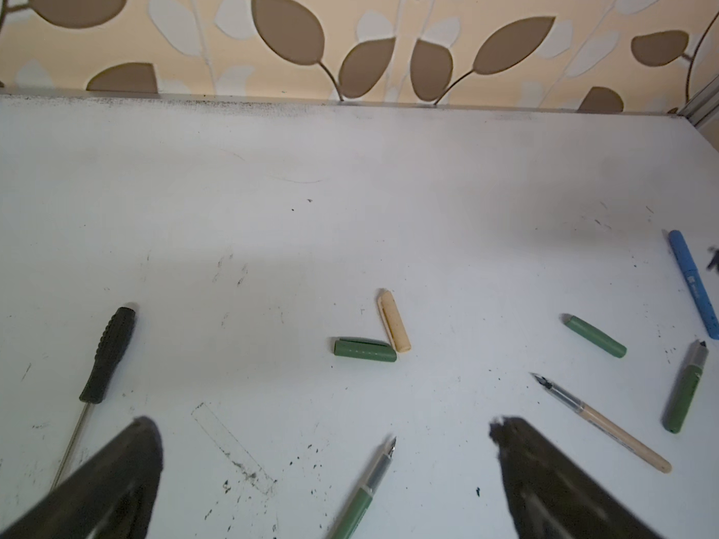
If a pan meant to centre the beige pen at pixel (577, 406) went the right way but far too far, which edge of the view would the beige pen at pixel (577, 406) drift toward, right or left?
Left
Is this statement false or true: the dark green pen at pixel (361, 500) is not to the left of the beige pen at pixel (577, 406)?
False
